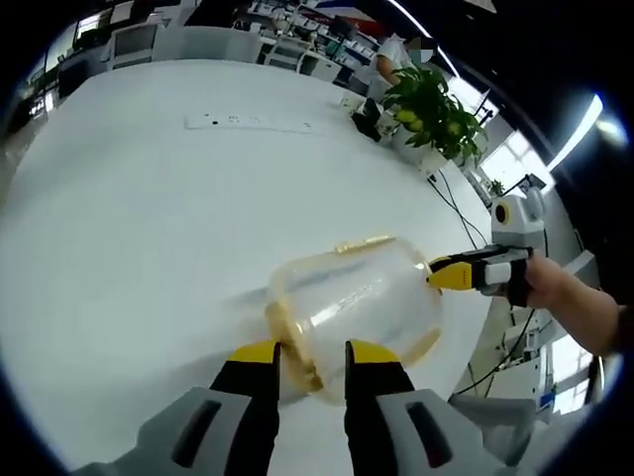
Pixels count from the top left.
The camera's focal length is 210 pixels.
### How far does the camera sit from the point @ (x=139, y=218)? A rough figure will do. Say it as you would aloud.
Sixteen centimetres

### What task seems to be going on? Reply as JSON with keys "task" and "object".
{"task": "handling a container with two grippers", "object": "clear container with yellowish edges"}

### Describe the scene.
A wide-angle wrist view shows a white table in an office-like room, with a clear container with yellowish edges near the gripper's yellow-tipped fingers. On the right, a person's arm holds another yellow-tipped gripper against the container. A leafy plant, chairs and bright lights are visible beyond.

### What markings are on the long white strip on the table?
Small dark spots

